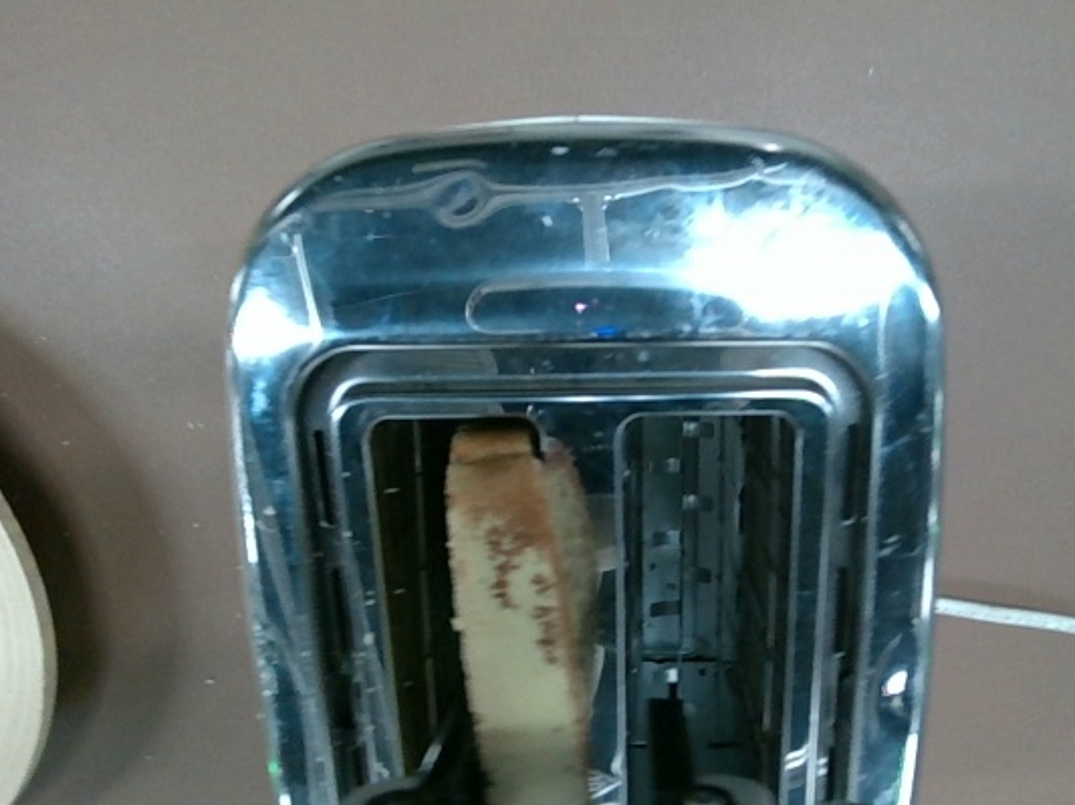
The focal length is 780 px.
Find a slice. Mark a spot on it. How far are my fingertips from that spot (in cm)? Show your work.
Where the fingertips would meet: pixel (570, 741), depth ≈ 16.4 cm
Slice: pixel (521, 549), depth ≈ 13.6 cm
Forward = object depth - fingertip depth = 13.6 - 16.4 = -2.8 cm
Right of the fingertips ≈ -0.7 cm
Down from the fingertips ≈ -4.4 cm
Total distance = √(forward² + right² + down²) = √((-2.8)² + (-0.7)² + (-4.4)²) = 5.3 cm
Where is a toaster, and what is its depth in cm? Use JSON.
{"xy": [700, 303], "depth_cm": 15.1}
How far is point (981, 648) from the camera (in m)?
0.36
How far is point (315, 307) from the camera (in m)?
0.15
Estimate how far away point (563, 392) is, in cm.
15.7
